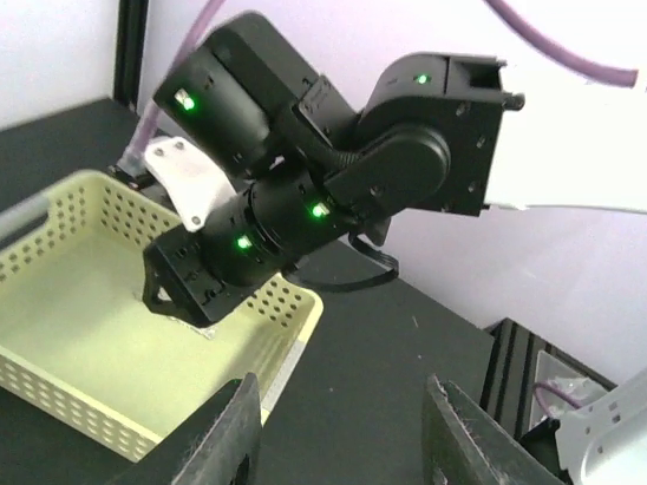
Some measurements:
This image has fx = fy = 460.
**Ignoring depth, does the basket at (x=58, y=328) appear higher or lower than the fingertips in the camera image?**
higher

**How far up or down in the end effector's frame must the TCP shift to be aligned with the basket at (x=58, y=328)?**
19.4 centimeters down

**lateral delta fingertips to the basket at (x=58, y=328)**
27.6 centimeters left

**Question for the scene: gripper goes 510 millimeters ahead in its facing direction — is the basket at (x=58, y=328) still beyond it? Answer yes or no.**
no

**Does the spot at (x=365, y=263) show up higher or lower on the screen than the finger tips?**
higher

